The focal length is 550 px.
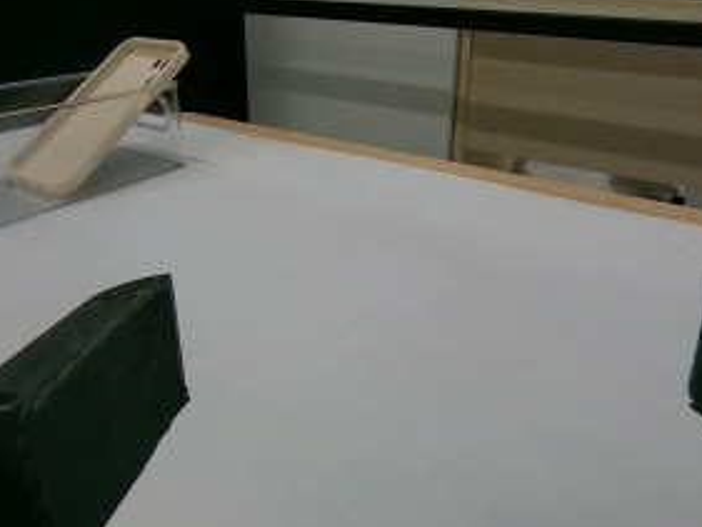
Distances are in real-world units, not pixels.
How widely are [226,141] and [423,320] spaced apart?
0.378m

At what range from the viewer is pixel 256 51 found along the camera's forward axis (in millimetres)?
1813

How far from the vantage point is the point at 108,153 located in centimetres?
44.1

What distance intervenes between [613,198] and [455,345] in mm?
305

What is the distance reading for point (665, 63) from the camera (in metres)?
1.218

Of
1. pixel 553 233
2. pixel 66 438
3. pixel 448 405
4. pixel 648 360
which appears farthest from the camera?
pixel 553 233

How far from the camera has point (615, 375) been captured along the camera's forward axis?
0.785ft

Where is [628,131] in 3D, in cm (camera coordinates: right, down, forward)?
(70.9, -33.8, 133.4)

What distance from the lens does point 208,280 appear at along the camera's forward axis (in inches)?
12.60

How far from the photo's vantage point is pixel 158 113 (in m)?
0.471

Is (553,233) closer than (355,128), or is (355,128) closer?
(553,233)

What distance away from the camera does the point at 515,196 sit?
436 mm

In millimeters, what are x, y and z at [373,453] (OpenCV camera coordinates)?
(9, 72, 205)

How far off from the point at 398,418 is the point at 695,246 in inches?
10.33

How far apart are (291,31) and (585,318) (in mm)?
1648

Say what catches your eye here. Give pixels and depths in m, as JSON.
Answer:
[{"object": "beige phone case", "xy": [96, 116], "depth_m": 0.423}]

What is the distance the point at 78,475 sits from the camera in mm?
66
